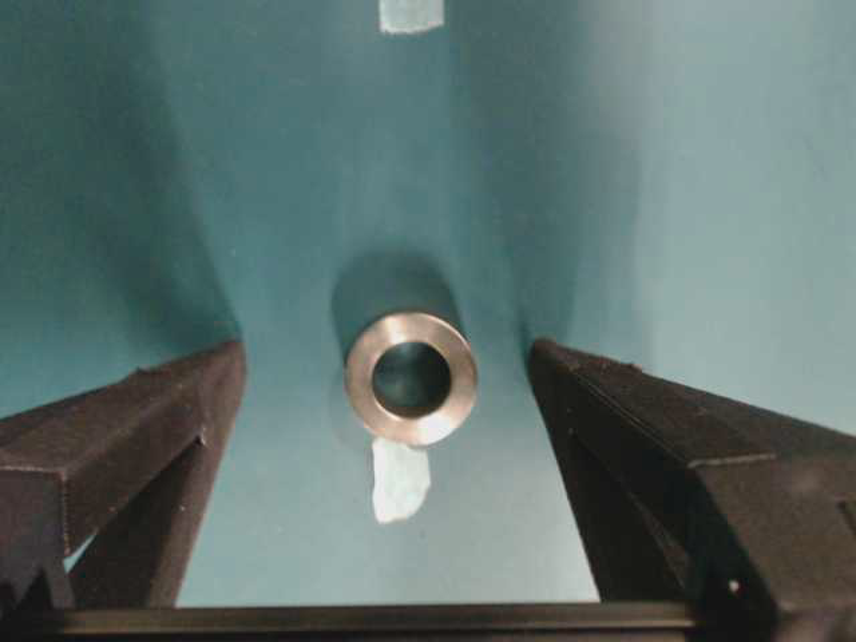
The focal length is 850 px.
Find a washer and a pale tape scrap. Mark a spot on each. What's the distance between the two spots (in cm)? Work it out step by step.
Washer: pixel (411, 376), depth ≈ 15.1 cm
Pale tape scrap: pixel (397, 479), depth ≈ 15.5 cm
Offset across the image ≈ 1.9 cm
Depth offset = 15.5 - 15.1 = 0.4 cm
Total distance = √(offset across the image² + depth offset²) = √(1.9² + 0.4²) = 1.9 cm
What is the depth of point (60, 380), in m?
0.151
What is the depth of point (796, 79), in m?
0.144
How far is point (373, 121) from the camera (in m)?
0.144
